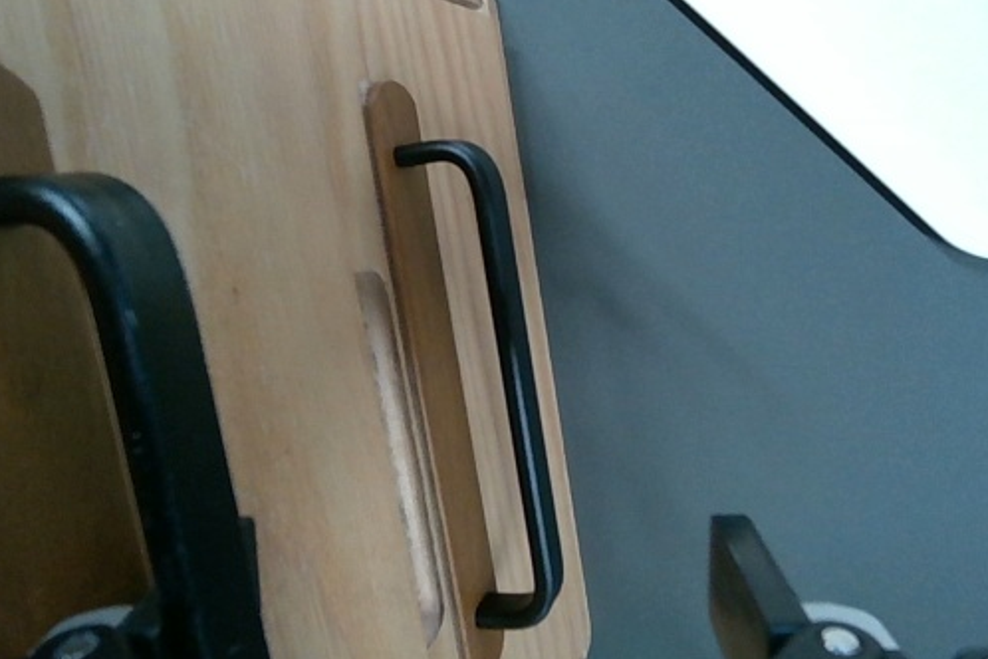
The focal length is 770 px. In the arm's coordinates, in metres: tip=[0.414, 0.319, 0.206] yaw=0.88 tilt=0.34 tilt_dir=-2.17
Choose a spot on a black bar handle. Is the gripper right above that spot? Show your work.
Black bar handle: pixel (108, 227)
Spot straight below the gripper: (664, 306)
Gap right in the image ≈ -0.029 m
Gap up in the image ≈ 0.067 m
Image right, in the arm's axes = (cos(yaw), sin(yaw)) = (cos(0.88), sin(0.88)) = (0.637, 0.771)
Image up, in the arm's axes = (-sin(yaw), cos(yaw)) = (-0.771, 0.637)
Move = gap right × image right + gap up × image up = -0.029 × (0.637, 0.771) + 0.067 × (-0.771, 0.637) = (-0.070, 0.020) m
Target = tip + move = (0.414, 0.319) + (-0.070, 0.020) = (0.344, 0.339) m
Distance to move = √((-0.070)² + 0.020²) = 0.073 m
Lined up (within 0.02 m)? 0.073 ≥ 0.02, so no
